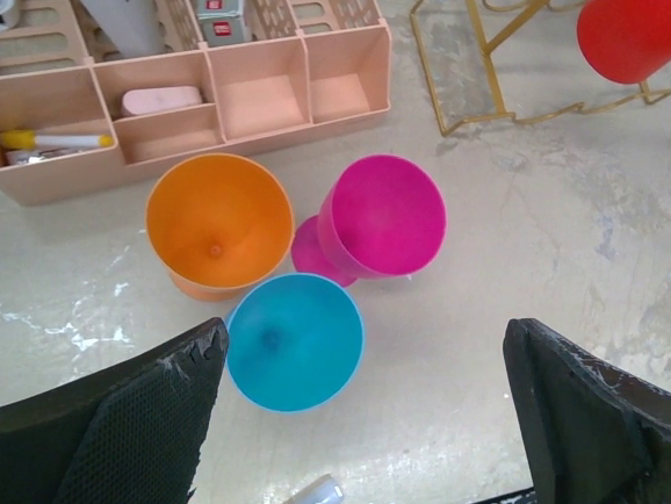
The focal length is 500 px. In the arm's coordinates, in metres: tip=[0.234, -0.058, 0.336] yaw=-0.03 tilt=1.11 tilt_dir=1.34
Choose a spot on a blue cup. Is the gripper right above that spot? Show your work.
Blue cup: pixel (294, 323)
Spot straight below the gripper: (262, 350)
Gap right in the image ≈ 0.020 m
Gap up in the image ≈ 0.020 m
Image right, in the arm's axes = (cos(yaw), sin(yaw)) = (cos(-0.03), sin(-0.03)) = (1.000, -0.030)
Image up, in the arm's axes = (-sin(yaw), cos(yaw)) = (0.030, 1.000)
Move = gap right * image right + gap up * image up = 0.020 * (1.000, -0.030) + 0.020 * (0.030, 1.000) = (0.021, 0.019) m
Goal = tip + move = (0.234, -0.058) + (0.021, 0.019) = (0.255, -0.039) m
Length of the move = sqrt(0.021^2 + 0.019^2) = 0.028 m
Lined up (within 0.02 m)? 0.028 >= 0.02, so no
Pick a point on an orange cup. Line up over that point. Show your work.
Orange cup: pixel (218, 209)
Spot straight below the gripper: (262, 350)
Gap right in the image ≈ -0.042 m
Gap up in the image ≈ 0.098 m
Image right, in the arm's axes = (cos(yaw), sin(yaw)) = (cos(-0.03), sin(-0.03)) = (1.000, -0.030)
Image up, in the arm's axes = (-sin(yaw), cos(yaw)) = (0.030, 1.000)
Move = gap right * image right + gap up * image up = -0.042 * (1.000, -0.030) + 0.098 * (0.030, 1.000) = (-0.039, 0.099) m
Goal = tip + move = (0.234, -0.058) + (-0.039, 0.099) = (0.195, 0.041) m
Length of the move = sqrt((-0.039)^2 + 0.099^2) = 0.106 m
Lined up already (within 0.02 m)? 0.106 >= 0.02, so no
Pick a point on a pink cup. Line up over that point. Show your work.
Pink cup: pixel (372, 238)
Spot straight below the gripper: (262, 350)
Gap right in the image ≈ 0.083 m
Gap up in the image ≈ 0.094 m
Image right, in the arm's axes = (cos(yaw), sin(yaw)) = (cos(-0.03), sin(-0.03)) = (1.000, -0.030)
Image up, in the arm's axes = (-sin(yaw), cos(yaw)) = (0.030, 1.000)
Move = gap right * image right + gap up * image up = 0.083 * (1.000, -0.030) + 0.094 * (0.030, 1.000) = (0.086, 0.092) m
Goal = tip + move = (0.234, -0.058) + (0.086, 0.092) = (0.320, 0.034) m
Length of the move = sqrt(0.086^2 + 0.092^2) = 0.126 m
Lined up already (within 0.02 m)? 0.126 >= 0.02, so no
